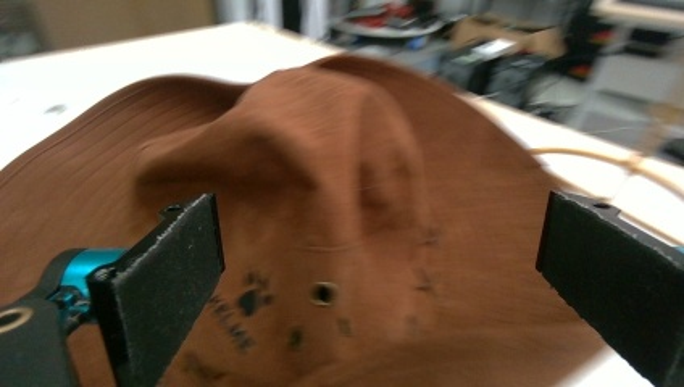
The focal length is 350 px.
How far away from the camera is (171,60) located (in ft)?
1.599

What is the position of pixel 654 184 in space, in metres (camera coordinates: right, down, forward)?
(0.278, -0.007, 0.309)

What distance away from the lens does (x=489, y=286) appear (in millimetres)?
203

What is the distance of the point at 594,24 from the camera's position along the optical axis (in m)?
2.094

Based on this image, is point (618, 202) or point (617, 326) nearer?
point (617, 326)

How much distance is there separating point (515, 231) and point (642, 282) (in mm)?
172

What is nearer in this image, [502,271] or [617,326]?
[617,326]

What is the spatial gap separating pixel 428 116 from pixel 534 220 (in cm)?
11.1

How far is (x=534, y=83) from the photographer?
1632mm

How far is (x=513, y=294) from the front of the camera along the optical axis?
19.8cm

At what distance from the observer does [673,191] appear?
303 mm

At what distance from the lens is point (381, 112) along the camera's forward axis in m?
0.167

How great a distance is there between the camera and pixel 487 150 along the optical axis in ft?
0.866

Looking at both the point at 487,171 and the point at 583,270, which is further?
the point at 487,171

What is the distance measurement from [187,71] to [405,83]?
31.6 centimetres

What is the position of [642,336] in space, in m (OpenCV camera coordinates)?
(0.057, 0.027, 0.066)

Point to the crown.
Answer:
[323,176]

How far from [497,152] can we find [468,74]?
4.469ft
